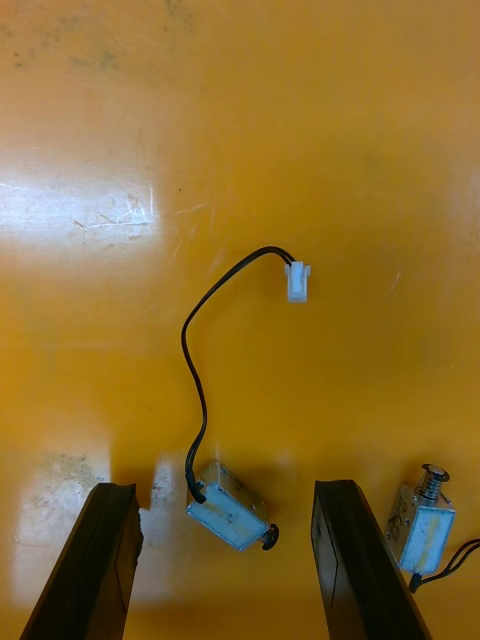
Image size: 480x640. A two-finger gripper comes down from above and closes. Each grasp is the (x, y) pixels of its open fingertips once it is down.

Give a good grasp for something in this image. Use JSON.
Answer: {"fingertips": [[179, 535], [268, 456]]}

